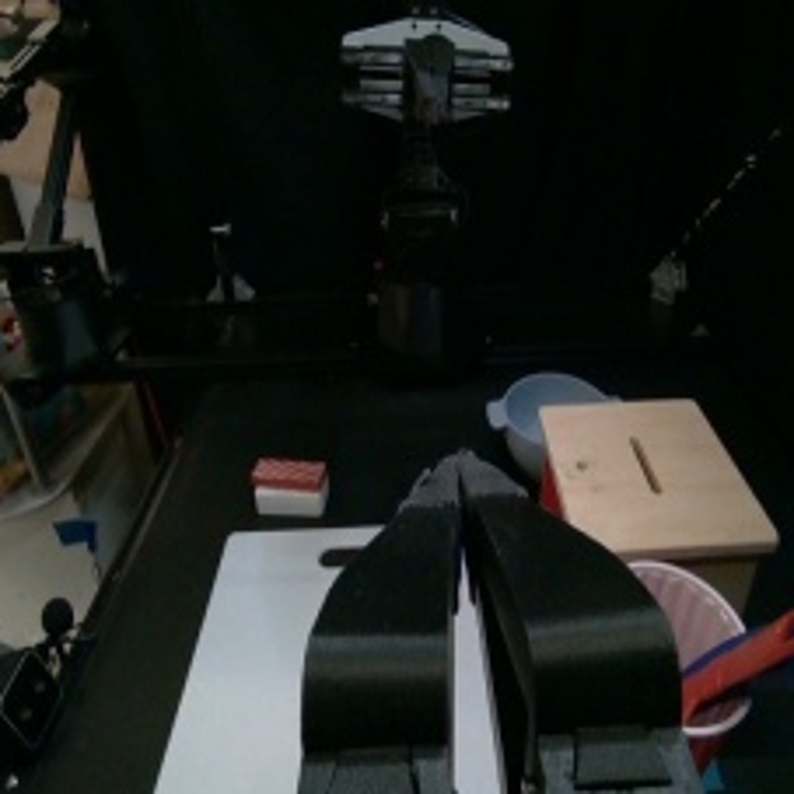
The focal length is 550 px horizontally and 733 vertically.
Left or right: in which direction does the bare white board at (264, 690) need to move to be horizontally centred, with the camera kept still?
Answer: right
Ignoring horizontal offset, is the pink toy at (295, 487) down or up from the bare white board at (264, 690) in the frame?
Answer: up
